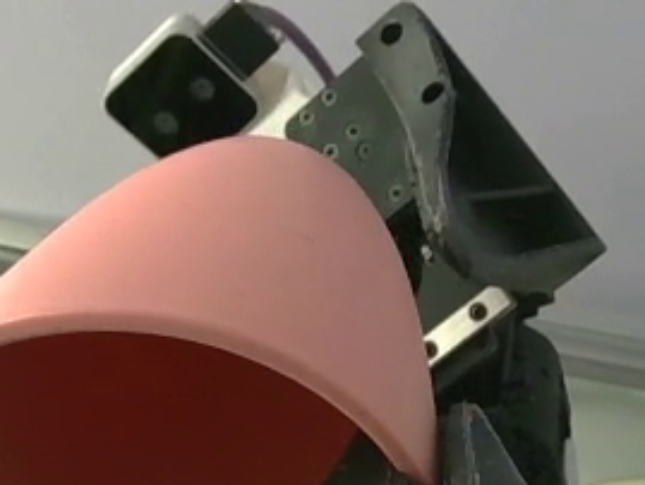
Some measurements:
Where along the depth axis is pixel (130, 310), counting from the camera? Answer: 103 millimetres
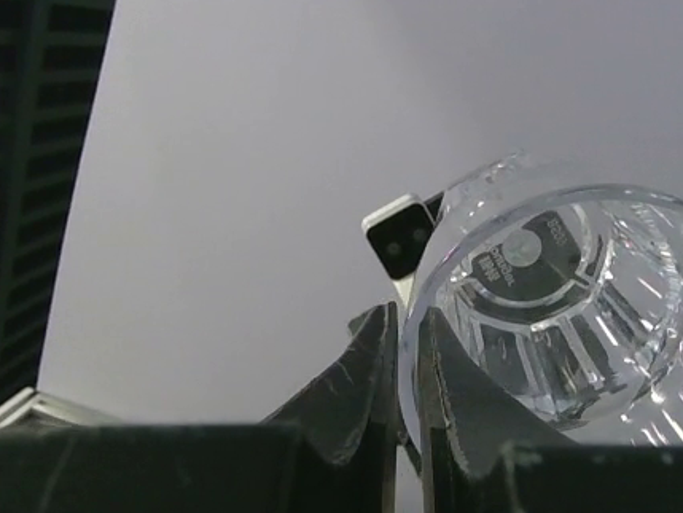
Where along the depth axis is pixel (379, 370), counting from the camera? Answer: 100 millimetres
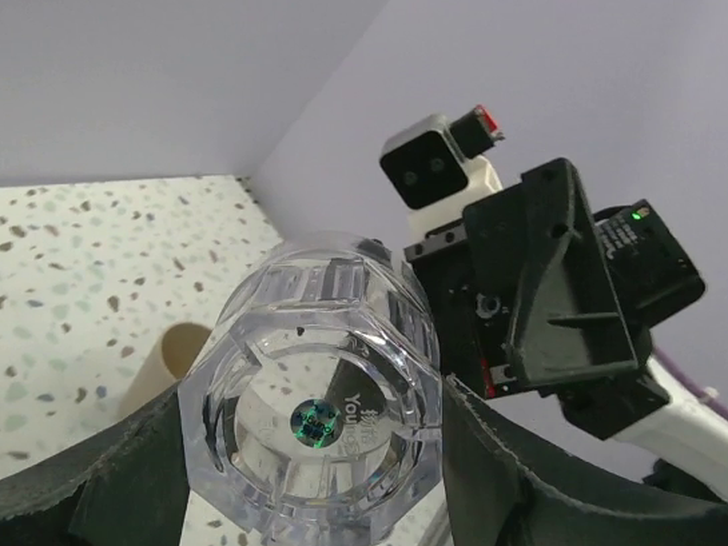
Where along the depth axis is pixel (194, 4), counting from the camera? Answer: 626 millimetres
